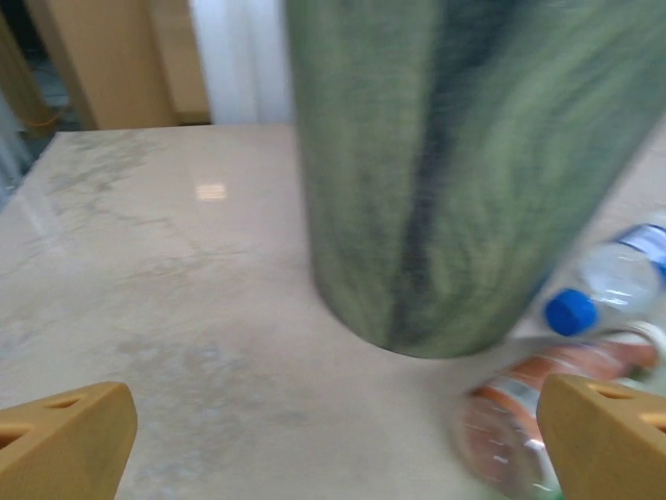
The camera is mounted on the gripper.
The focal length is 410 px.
If the blue-capped bottle at (614, 286) rolls and bumps the brown-orange bottle at (512, 404), does the brown-orange bottle at (512, 404) get pushed left or right as the camera sees it?
Left
Putting the brown-orange bottle at (512, 404) into the spot the blue-capped bottle at (614, 286) currently occupies means moving it which way in the image, left or right?
Right
